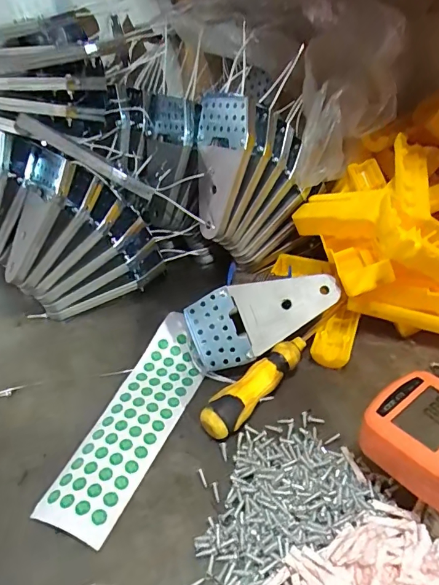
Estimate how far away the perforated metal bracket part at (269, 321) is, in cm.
37.6
